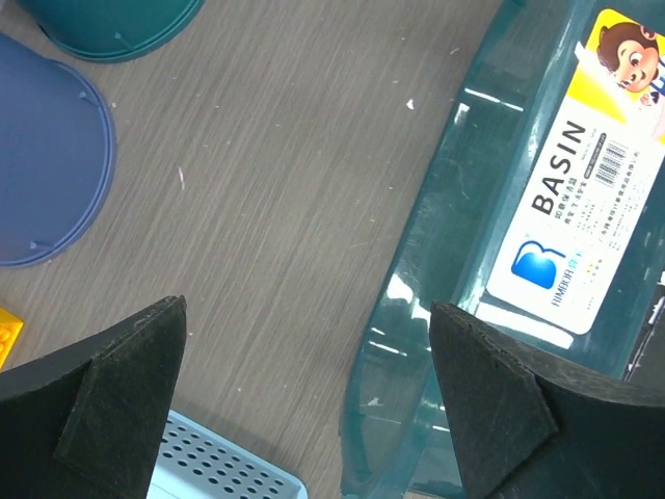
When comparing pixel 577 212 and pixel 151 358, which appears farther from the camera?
pixel 577 212

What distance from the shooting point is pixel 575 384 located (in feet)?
0.256

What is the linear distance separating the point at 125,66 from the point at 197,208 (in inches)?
7.49

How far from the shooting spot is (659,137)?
7.26 inches

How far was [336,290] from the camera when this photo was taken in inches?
16.54

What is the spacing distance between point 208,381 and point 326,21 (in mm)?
377

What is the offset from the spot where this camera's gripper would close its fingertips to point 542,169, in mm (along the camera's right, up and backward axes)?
(92, 50, -31)

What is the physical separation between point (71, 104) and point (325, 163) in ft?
0.848

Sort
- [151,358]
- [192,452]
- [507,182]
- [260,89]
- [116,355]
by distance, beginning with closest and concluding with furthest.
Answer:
1. [116,355]
2. [151,358]
3. [507,182]
4. [192,452]
5. [260,89]

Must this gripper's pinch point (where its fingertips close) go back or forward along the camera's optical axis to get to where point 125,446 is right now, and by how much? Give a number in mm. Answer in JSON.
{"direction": "back", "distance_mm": 50}

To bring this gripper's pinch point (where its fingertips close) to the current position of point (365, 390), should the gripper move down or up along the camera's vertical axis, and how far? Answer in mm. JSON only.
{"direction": "down", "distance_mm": 108}

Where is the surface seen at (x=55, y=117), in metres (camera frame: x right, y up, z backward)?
(-0.259, 0.123, -0.406)

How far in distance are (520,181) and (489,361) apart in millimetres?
102

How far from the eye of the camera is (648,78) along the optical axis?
184mm

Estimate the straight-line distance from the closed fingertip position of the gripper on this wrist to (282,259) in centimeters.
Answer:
28.6

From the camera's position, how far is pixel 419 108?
42.8cm

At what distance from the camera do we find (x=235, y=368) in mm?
427

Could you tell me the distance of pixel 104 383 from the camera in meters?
0.089

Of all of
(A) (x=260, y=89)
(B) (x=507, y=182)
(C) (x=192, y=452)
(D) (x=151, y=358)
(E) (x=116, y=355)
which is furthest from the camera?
(A) (x=260, y=89)

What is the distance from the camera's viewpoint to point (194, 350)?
43.6cm

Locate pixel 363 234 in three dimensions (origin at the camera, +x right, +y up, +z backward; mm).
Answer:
(28, 14, -422)

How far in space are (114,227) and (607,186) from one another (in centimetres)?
44.4

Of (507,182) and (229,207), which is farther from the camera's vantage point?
(229,207)

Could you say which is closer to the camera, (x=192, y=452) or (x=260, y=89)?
(x=192, y=452)

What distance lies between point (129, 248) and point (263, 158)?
17.0 centimetres

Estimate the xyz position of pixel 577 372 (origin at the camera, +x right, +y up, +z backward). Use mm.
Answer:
(46, -23, -86)

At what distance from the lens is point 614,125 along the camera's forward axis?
18.2 cm
